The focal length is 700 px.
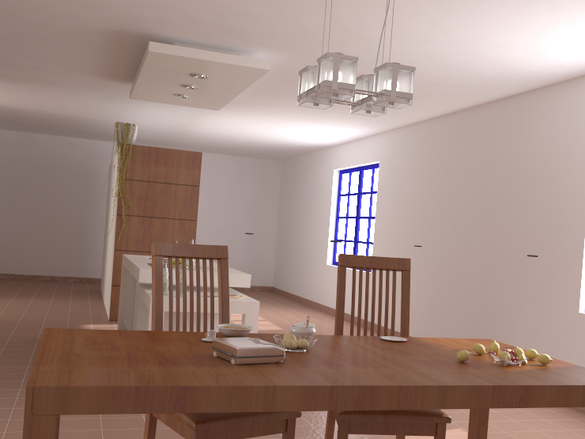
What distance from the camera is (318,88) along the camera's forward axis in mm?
2237

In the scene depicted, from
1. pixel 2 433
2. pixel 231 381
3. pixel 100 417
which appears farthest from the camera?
pixel 100 417

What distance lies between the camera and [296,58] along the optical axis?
18.2 feet

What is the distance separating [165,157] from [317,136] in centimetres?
241

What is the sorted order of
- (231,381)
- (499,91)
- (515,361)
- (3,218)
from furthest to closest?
(3,218) > (499,91) > (515,361) > (231,381)

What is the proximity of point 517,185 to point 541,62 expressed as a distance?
50.5 inches

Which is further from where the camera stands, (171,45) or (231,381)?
(171,45)

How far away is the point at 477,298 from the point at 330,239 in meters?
4.31

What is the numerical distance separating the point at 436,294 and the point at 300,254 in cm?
485

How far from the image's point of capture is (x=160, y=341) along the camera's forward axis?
2373 millimetres

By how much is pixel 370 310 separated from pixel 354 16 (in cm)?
510

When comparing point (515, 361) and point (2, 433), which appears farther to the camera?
point (2, 433)

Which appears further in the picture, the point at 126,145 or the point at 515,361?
the point at 126,145

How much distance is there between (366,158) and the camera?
935cm

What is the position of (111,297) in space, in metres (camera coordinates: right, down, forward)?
(-2.03, 0.87, 7.99)

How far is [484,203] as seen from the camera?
6454mm

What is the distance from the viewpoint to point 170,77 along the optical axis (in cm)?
597

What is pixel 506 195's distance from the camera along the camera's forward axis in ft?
20.1

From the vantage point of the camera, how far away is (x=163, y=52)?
203 inches

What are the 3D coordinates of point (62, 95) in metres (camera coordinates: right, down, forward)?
(-2.59, -1.40, 8.16)

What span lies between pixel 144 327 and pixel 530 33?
353 centimetres

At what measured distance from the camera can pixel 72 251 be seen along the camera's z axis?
12387 mm

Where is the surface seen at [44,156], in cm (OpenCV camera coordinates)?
(-420, -107, 1226)
